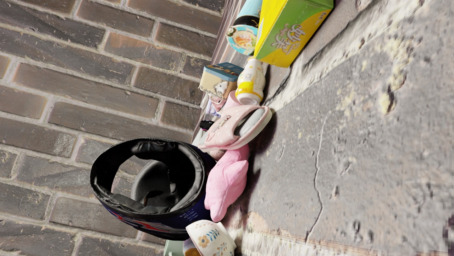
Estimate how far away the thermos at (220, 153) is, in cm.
84.1
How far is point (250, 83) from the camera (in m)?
0.690
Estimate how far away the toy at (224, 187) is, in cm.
68.0
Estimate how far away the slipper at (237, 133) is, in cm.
69.0
